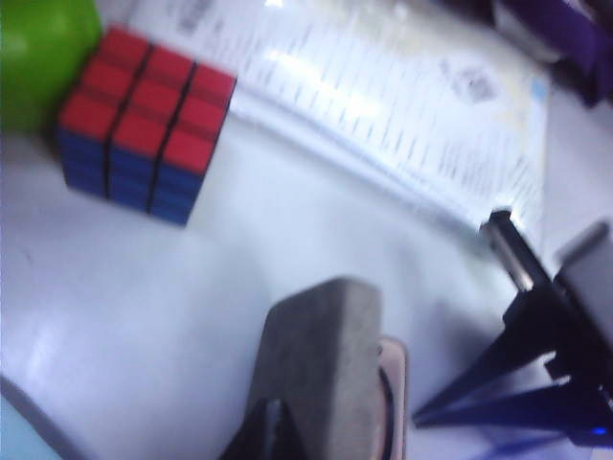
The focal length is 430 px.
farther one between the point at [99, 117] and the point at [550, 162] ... point at [550, 162]
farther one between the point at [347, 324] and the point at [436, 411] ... point at [436, 411]
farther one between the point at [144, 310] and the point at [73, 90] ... point at [144, 310]
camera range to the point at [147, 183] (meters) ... 0.188
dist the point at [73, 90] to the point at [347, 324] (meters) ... 0.138
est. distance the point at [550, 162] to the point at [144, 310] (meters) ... 0.323
